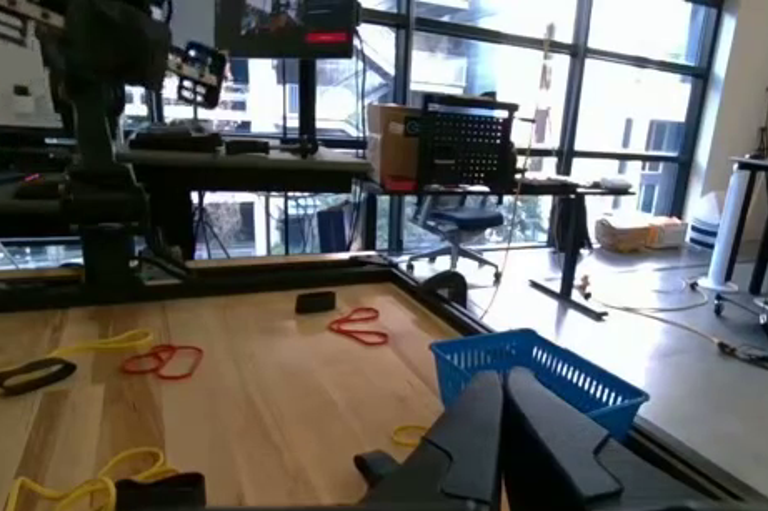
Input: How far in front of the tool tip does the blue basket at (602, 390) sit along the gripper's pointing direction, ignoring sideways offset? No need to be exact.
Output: roughly 29 cm
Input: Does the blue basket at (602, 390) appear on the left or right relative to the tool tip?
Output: right
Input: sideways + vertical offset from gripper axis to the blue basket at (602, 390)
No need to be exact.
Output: 11 cm right; 17 cm down
